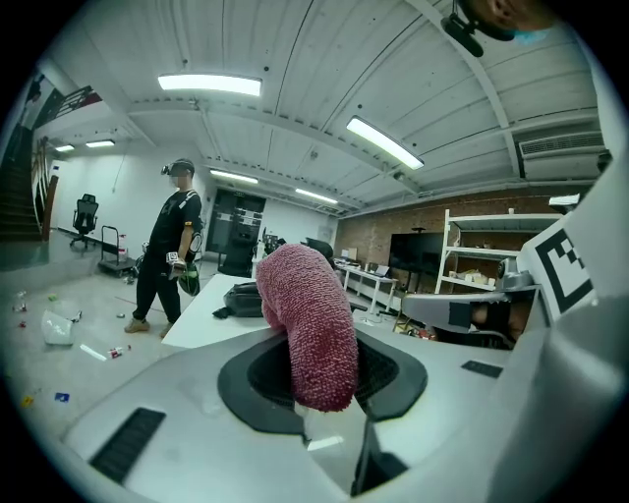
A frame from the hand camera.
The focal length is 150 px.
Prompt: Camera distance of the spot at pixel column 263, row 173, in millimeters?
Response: The depth is 3500 millimeters.

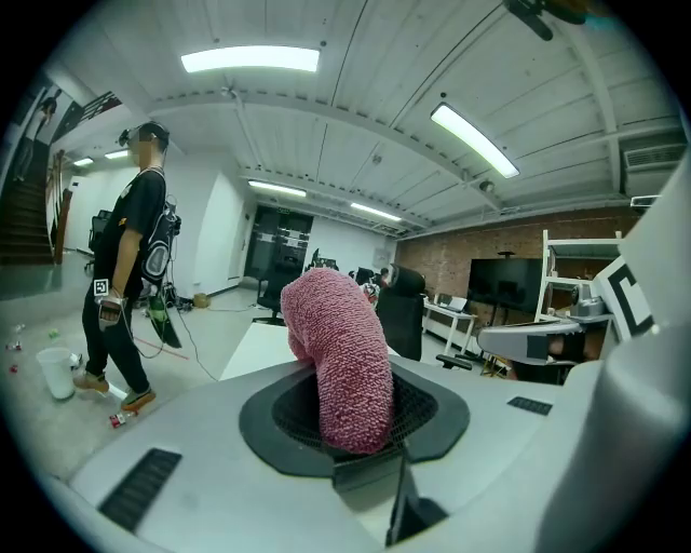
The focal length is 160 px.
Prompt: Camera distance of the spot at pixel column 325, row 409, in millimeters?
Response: The depth is 65 millimeters.

